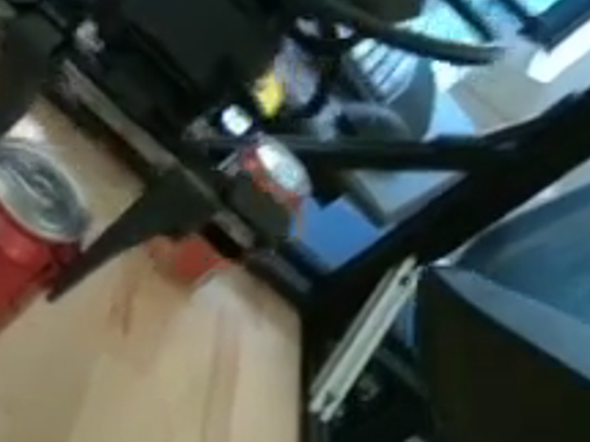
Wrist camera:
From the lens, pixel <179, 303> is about 698 millimeters away.
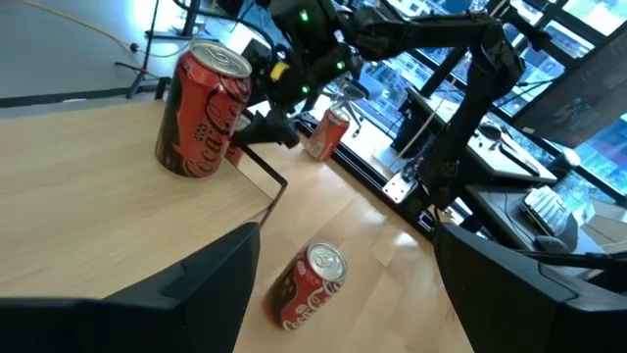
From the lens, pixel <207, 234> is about 286 millimeters away.
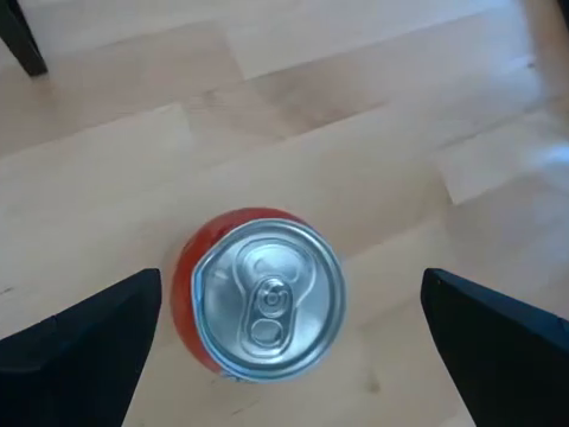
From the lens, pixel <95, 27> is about 231 millimeters away.
